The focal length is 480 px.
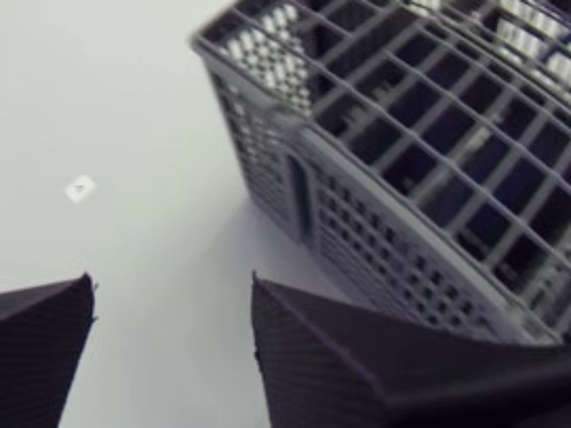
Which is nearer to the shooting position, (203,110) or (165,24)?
(203,110)

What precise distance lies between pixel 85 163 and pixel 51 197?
0.109 feet

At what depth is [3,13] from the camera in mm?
415

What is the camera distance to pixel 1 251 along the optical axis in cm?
27.5

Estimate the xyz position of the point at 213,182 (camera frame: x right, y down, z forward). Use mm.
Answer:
(-43, -19, 287)

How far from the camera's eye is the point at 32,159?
310 millimetres

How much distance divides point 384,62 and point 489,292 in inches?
3.54

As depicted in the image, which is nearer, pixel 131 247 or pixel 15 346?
pixel 15 346

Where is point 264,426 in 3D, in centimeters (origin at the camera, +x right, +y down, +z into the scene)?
(-0.7, 10.4, 21.7)

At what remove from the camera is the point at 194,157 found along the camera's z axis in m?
0.297

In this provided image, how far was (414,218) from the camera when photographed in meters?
0.139

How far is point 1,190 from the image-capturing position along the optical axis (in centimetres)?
29.9

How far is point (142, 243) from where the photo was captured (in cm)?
27.0

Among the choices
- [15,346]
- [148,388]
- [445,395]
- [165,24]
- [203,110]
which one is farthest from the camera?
[165,24]

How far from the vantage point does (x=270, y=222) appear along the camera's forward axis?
0.886 feet

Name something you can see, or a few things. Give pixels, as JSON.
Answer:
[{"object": "basket", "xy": [468, 138]}]

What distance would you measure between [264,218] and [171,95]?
4.82 inches

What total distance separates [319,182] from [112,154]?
18.3cm
